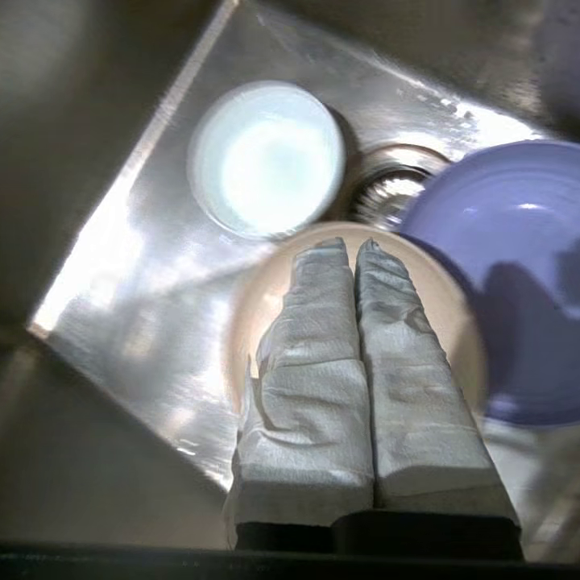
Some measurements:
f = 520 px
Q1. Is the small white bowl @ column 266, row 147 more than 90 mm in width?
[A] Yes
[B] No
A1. [A] Yes

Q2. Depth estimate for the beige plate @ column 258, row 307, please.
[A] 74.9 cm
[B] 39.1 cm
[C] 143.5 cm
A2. [B] 39.1 cm

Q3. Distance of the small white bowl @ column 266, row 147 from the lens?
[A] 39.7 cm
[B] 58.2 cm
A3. [A] 39.7 cm

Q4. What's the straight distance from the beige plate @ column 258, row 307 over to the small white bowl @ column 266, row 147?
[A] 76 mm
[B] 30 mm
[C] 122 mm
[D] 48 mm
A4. [C] 122 mm

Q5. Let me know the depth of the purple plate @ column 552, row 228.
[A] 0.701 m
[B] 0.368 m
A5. [B] 0.368 m

